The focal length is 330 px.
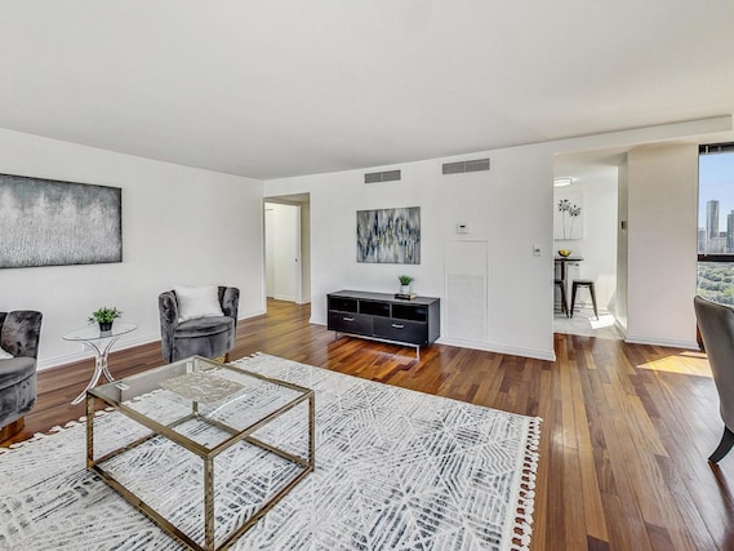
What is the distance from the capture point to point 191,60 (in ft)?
6.77

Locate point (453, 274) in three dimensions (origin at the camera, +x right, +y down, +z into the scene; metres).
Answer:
(1.13, -0.01, 4.23)

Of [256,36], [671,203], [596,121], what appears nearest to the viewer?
[256,36]

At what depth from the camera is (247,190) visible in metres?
5.74

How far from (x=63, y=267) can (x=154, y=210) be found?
1.18 m

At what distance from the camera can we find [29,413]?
2.60m

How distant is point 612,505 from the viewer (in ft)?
5.20

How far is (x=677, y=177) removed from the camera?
3710 mm

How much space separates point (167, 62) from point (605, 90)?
299 cm

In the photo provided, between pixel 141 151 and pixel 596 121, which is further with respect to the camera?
pixel 141 151

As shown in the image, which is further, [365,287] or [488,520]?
[365,287]

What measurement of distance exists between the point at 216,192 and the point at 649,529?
19.0 ft

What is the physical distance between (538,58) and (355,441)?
2648 mm

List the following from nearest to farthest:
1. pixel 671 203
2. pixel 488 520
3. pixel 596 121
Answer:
pixel 488 520 → pixel 596 121 → pixel 671 203

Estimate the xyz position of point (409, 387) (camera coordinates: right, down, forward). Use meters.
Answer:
(0.40, 1.02, 3.00)

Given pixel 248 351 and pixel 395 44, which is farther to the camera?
pixel 248 351

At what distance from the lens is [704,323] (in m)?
1.70

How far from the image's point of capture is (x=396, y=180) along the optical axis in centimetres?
460

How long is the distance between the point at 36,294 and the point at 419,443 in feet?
13.5

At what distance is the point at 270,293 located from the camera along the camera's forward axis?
26.0 feet

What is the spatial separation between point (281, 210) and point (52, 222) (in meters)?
4.15

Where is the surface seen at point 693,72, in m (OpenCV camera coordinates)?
(2.18, -1.35, 2.09)

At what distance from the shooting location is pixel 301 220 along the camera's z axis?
712cm
